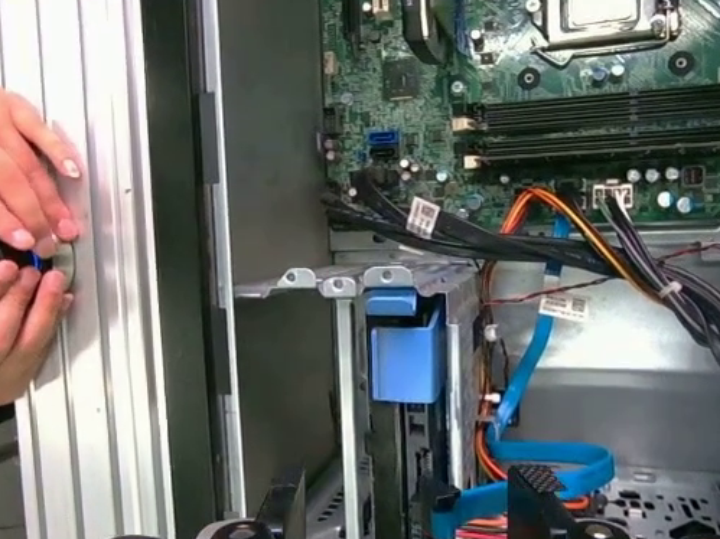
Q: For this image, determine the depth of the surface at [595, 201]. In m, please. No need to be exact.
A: 0.28 m.
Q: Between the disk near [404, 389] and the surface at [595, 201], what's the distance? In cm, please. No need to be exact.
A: 15 cm.
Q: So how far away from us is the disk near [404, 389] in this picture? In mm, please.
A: 200 mm.
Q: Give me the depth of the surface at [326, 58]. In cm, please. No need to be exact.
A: 34 cm.
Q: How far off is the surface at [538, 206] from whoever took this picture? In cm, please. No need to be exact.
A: 31 cm.
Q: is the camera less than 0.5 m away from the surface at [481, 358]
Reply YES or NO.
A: YES.
